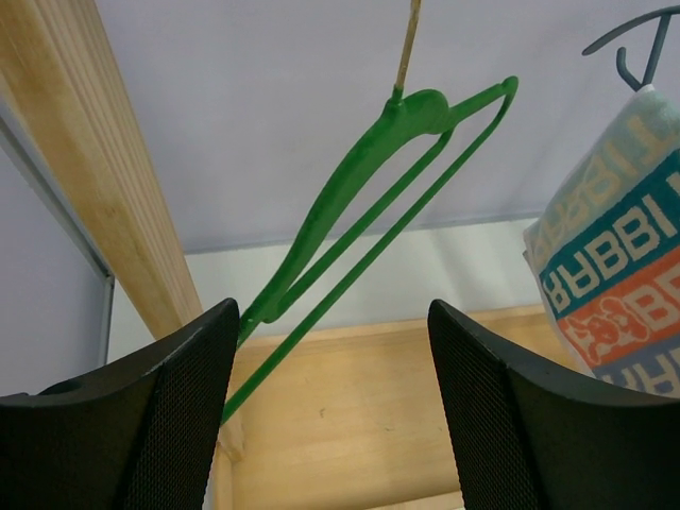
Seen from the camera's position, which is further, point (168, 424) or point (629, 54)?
point (629, 54)

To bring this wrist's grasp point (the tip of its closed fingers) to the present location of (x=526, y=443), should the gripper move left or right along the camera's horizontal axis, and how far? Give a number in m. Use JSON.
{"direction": "right", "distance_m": 0.036}

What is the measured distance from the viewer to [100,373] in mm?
83

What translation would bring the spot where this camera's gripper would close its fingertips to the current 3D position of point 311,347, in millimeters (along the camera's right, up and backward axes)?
(-38, -110, -441)

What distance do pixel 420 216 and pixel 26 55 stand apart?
68.9cm

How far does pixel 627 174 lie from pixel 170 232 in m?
0.377

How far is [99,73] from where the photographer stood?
0.124 m

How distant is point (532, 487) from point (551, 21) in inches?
22.14

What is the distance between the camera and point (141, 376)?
0.260 feet

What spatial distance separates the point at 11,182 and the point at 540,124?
692mm

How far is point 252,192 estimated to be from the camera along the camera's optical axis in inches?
24.34

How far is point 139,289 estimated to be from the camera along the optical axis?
0.180 meters

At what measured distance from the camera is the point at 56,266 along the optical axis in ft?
1.752

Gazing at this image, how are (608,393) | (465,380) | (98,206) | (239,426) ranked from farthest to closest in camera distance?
(239,426), (98,206), (465,380), (608,393)

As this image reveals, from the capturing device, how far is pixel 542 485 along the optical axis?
7.1 cm

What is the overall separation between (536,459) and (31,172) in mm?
592

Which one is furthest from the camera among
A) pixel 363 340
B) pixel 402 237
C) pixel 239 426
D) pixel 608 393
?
pixel 402 237

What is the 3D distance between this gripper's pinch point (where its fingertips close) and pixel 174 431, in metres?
0.071

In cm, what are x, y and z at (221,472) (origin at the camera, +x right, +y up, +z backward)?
(-13.9, -24.9, -48.0)

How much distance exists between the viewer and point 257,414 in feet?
1.817

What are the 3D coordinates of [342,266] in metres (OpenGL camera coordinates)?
(0.003, -0.015, -0.708)

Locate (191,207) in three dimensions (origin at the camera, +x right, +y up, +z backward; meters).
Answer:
(-0.222, 0.074, -0.619)

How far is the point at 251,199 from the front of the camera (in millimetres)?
629

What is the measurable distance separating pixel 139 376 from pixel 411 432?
1.774ft

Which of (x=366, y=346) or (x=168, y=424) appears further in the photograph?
(x=366, y=346)

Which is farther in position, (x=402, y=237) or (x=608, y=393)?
(x=402, y=237)

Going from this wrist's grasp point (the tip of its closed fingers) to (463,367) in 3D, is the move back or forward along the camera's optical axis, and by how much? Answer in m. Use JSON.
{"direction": "back", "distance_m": 0.041}
